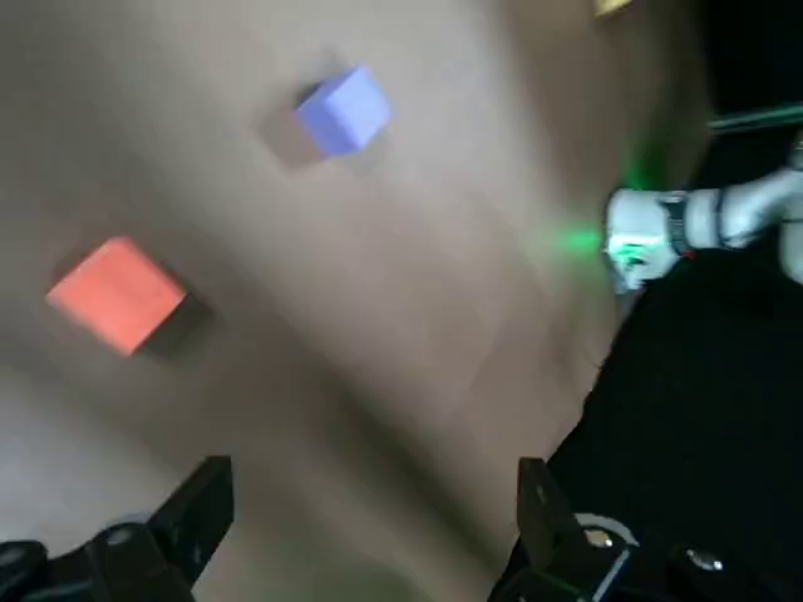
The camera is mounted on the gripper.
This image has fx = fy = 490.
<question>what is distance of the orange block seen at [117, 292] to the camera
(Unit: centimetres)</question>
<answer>35.5</answer>
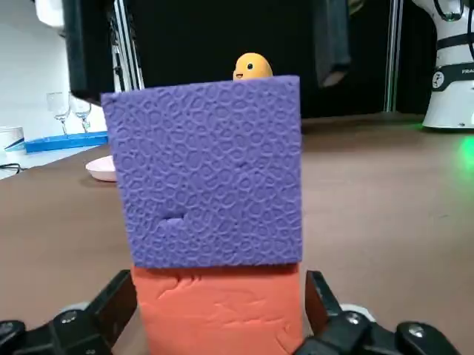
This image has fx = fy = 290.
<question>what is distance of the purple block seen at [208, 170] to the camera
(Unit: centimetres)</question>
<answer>9.4</answer>
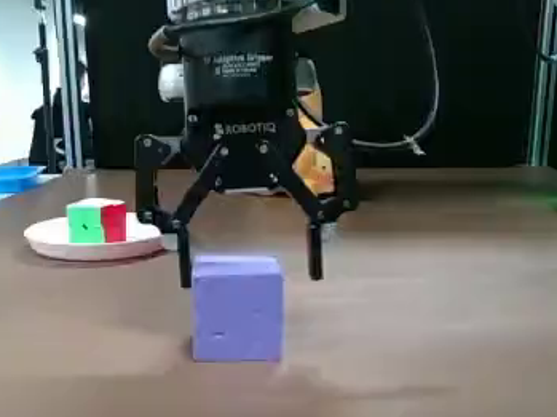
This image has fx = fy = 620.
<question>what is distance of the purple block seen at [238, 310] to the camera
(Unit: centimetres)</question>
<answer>41.0</answer>
